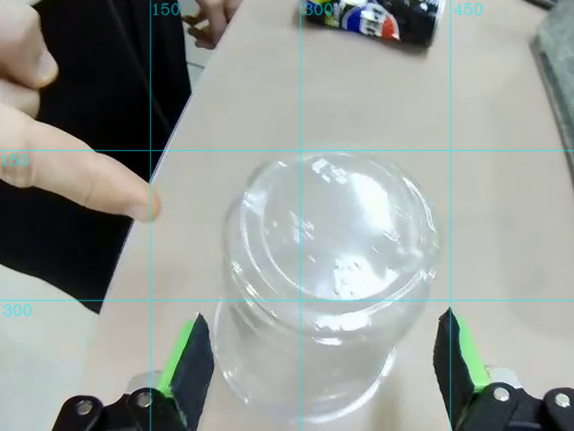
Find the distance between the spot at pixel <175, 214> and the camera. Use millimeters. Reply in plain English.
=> In camera coordinates, the spot at pixel <175, 214> has a depth of 222mm.
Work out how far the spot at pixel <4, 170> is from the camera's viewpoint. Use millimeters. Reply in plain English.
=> Looking through the camera, the spot at pixel <4, 170> is about 108mm away.
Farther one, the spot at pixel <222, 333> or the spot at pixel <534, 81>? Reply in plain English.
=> Of the two, the spot at pixel <222, 333> and the spot at pixel <534, 81>, the farther is the spot at pixel <534, 81>.
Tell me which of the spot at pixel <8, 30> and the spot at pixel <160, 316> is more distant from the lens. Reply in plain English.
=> Out of the spot at pixel <8, 30> and the spot at pixel <160, 316>, the one further from the camera is the spot at pixel <160, 316>.
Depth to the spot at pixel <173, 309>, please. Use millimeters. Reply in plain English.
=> Looking through the camera, the spot at pixel <173, 309> is about 195mm away.
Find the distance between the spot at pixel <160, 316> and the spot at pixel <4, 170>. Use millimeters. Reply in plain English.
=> As the crow flies, the spot at pixel <160, 316> to the spot at pixel <4, 170> is 109mm.
